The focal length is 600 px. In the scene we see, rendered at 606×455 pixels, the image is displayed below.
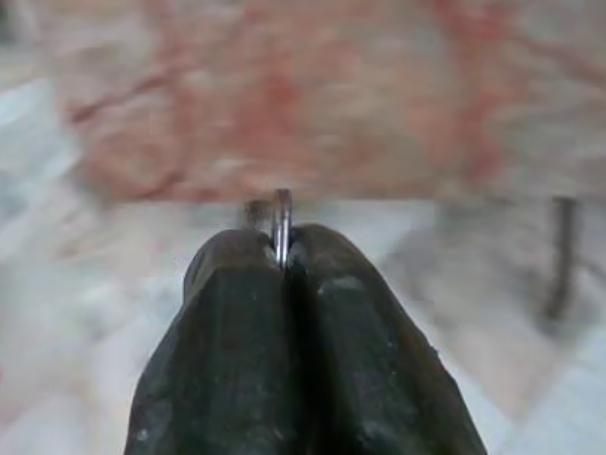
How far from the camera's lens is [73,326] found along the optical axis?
0.931m

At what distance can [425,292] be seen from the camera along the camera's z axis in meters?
0.959

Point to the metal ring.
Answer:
(283,223)

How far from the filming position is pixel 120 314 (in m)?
0.944

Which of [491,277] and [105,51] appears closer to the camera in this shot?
[105,51]

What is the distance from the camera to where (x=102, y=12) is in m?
0.596

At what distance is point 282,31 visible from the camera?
0.616 meters

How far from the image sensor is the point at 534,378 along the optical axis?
874 millimetres

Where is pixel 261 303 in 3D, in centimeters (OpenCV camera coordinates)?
(-0.5, 0.9, 6.7)

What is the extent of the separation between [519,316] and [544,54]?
434 mm

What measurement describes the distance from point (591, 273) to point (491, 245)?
153 millimetres

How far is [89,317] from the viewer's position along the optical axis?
0.941 m

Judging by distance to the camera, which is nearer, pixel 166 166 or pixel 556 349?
pixel 166 166

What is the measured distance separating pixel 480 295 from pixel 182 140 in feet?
1.727

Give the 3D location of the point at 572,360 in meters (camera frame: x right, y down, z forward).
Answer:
(0.384, 0.192, 0.891)

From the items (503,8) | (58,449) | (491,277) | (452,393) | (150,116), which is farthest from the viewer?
(491,277)

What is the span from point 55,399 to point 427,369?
91.1 cm

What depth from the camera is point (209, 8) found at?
596 millimetres
